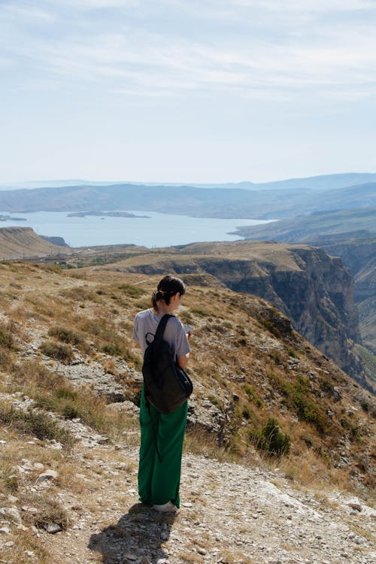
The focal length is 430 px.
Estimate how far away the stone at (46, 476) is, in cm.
546.1
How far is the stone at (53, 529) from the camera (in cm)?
444.7
